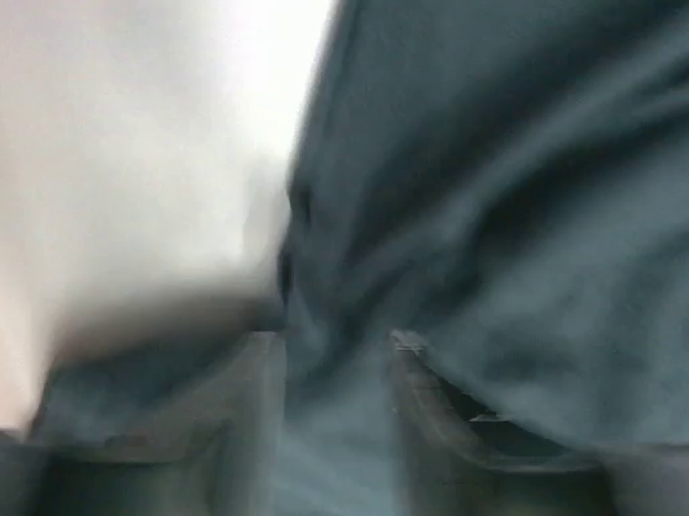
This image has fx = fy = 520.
Check which of the point at <439, 101> and the point at <212, 319> is farther from the camera.
A: the point at <439, 101>
B: the point at <212, 319>
B
Need the camera-distance difference: the point at <99, 259> minus the point at <350, 5>.
A: 0.01 meters
B: 0.06 meters
C: 0.02 meters
D: 0.04 meters
D
Tell me the distance between the camera and the point at <568, 132>.
A: 0.23 meters
B: 0.16 meters
C: 0.11 meters
B
Compute the norm of the vector from the point at <568, 132> to the point at <439, 101>.
A: 0.02 meters
B: 0.03 meters
C: 0.01 meters
D: 0.04 meters
D
Distance from camera to the point at <573, 172>: does it exceed 0.071 meters?
A: No
B: Yes
B
Tell me the distance between the camera and the point at <261, 379>.
A: 0.12 meters
B: 0.08 meters
A
How far apart are the point at <350, 5> and the point at <212, 319> in real space, point to point?
A: 0.24 meters
B: 0.33 meters
C: 0.17 meters
D: 0.12 meters
D
